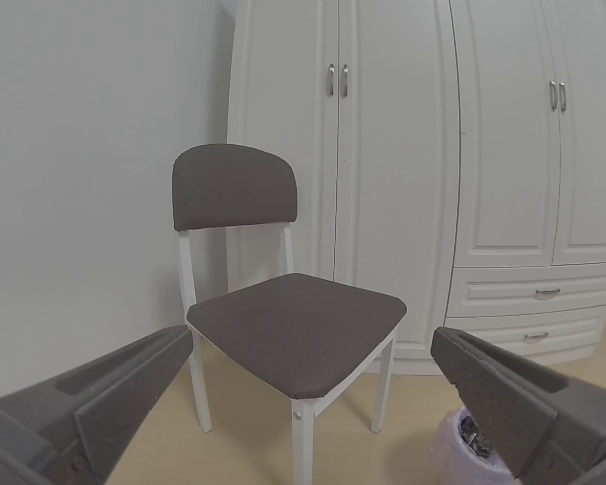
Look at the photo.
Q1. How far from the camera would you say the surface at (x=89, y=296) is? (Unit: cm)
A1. 63.4

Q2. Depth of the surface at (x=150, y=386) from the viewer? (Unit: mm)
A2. 74

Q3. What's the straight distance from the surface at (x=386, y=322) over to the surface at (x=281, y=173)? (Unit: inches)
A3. 19.4

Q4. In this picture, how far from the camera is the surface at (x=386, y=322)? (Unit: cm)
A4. 53.1

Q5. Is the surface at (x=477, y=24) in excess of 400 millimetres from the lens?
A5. yes

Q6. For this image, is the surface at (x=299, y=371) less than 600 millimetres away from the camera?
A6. yes

